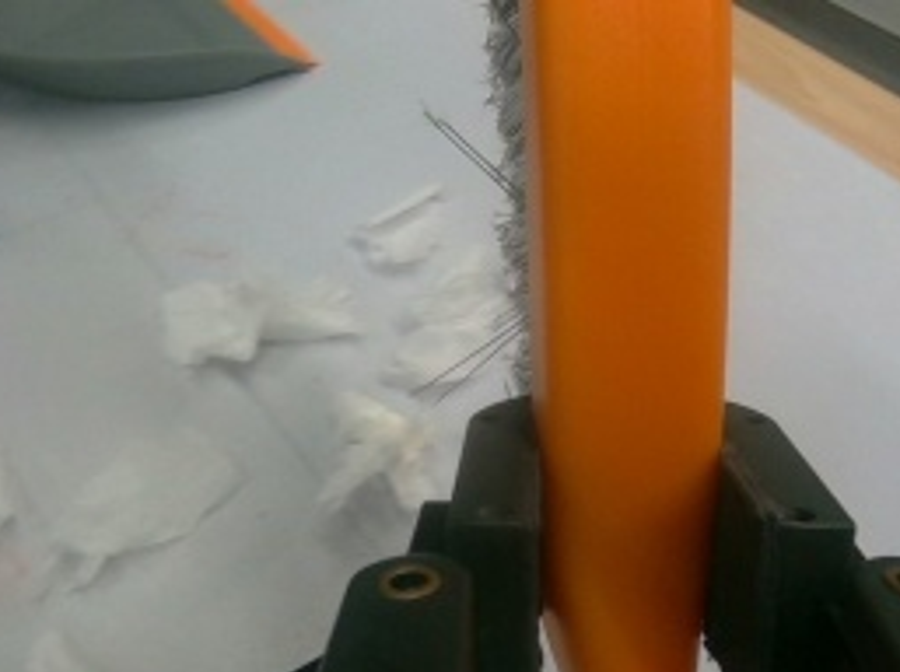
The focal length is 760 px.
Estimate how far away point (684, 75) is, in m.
0.079
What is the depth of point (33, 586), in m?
0.223
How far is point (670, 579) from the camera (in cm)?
9.2
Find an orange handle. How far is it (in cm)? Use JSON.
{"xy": [625, 57], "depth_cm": 7.8}
